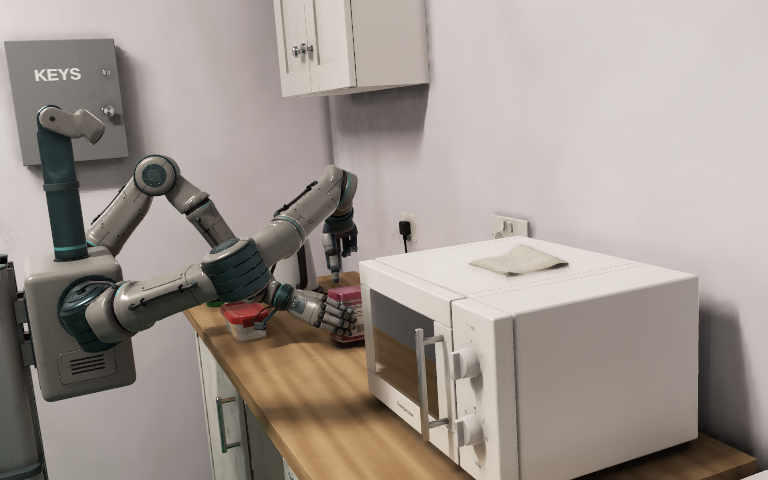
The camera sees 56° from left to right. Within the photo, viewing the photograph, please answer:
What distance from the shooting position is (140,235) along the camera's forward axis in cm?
237.2

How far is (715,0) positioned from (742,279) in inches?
16.06

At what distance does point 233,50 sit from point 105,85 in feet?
1.45

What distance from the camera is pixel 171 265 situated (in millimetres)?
2425

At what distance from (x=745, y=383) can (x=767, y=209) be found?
0.27 metres

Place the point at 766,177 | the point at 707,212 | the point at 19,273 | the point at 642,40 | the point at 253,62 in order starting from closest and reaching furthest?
the point at 766,177
the point at 707,212
the point at 642,40
the point at 19,273
the point at 253,62

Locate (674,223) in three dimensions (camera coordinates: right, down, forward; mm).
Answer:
(471, -27, 1171)

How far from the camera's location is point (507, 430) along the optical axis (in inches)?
37.52

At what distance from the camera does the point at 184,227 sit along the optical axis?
7.959 feet

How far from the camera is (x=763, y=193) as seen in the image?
101.4 cm

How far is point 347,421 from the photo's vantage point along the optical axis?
1.28 meters

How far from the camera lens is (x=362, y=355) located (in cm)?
162.7

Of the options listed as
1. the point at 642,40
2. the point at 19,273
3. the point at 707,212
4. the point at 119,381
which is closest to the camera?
the point at 707,212

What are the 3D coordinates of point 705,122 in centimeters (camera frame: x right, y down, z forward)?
(48.5, -17.7, 108.8)

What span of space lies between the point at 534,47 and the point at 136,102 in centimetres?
139.7

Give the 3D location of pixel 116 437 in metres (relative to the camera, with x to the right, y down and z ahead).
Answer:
(-0.899, 0.664, 2.427)

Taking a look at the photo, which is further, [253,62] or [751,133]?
[253,62]

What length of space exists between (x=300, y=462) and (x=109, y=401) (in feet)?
4.89

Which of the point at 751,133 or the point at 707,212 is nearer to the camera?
the point at 751,133

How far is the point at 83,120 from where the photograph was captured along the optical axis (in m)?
1.38

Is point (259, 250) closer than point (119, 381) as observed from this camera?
Yes

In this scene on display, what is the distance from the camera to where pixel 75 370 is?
1339mm

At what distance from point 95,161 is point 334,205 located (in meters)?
1.24
